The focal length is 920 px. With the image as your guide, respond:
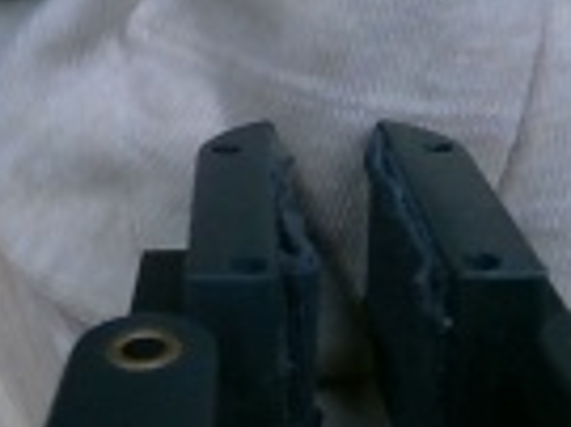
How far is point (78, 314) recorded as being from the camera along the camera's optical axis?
0.319 ft

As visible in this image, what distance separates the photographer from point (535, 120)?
0.319 ft

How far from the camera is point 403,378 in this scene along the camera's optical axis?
8.4 centimetres

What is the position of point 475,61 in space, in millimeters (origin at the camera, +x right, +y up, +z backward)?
(20, 16, -96)

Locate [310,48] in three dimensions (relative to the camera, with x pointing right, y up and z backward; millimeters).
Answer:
(3, 17, -96)

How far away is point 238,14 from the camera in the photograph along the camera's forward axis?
97 mm

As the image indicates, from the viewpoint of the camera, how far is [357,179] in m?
0.097

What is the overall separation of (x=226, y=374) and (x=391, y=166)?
0.029m

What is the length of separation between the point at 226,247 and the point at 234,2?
0.110 ft

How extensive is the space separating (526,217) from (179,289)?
39 mm

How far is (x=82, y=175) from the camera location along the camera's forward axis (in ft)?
0.319

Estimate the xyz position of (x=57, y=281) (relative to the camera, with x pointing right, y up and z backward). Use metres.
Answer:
(-0.024, -0.007, -0.096)

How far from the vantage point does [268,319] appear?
0.232 feet

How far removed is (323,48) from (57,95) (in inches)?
1.15

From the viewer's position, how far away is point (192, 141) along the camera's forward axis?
0.317 ft

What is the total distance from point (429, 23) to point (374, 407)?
4.0 centimetres

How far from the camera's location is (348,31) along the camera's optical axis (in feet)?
0.313
